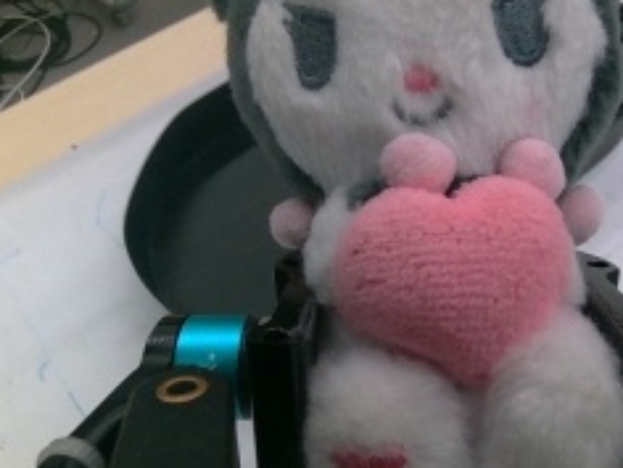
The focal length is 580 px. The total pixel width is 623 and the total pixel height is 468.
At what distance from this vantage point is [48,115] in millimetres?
390

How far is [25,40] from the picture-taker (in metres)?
1.465

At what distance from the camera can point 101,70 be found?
0.409 m

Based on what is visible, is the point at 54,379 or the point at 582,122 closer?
the point at 582,122

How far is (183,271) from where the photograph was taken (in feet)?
0.926

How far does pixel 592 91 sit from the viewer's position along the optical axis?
2.63 inches

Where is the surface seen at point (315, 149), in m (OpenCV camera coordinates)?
(0.001, -0.010, 0.071)

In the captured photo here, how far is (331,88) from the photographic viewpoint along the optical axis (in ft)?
0.221

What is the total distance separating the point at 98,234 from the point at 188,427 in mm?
260

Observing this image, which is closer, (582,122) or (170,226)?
(582,122)

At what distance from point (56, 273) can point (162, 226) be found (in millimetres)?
56

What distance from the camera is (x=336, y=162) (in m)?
0.070

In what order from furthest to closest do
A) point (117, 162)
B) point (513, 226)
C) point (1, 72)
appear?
point (1, 72) → point (117, 162) → point (513, 226)

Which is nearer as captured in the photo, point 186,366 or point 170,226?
point 186,366

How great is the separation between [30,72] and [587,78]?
1529 mm

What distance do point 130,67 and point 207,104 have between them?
12.7cm

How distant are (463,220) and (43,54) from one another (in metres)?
1.568

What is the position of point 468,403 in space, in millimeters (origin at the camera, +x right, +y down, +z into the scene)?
(16, 17, 56)

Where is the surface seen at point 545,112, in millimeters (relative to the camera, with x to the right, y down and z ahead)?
(27, -14, 65)

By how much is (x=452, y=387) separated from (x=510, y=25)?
0.132 ft

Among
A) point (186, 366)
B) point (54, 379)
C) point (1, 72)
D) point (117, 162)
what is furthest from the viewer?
point (1, 72)

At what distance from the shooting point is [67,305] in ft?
0.934

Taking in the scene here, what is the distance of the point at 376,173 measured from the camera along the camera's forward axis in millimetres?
68
